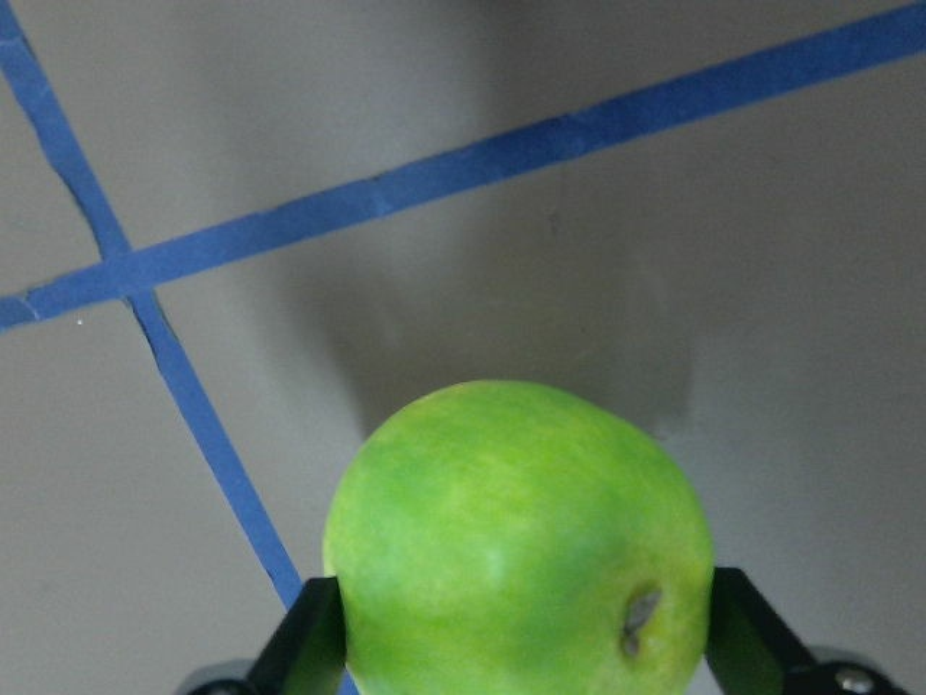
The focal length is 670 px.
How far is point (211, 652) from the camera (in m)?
0.22
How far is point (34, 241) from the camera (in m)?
0.17
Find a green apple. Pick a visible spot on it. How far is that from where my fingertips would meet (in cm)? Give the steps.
Where the fingertips would meet: at (518, 591), depth ≈ 16.0 cm
Green apple: at (518, 549), depth ≈ 12.2 cm
Ahead = object depth - fingertip depth = 12.2 - 16.0 = -3.8 cm
Right of the fingertips ≈ -0.3 cm
Down from the fingertips ≈ -2.1 cm
Total distance = sqrt(ahead^2 + right^2 + down^2) = sqrt((-3.8)^2 + (-0.3)^2 + (-2.1)^2) = 4.4 cm
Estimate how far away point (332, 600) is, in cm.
13.9
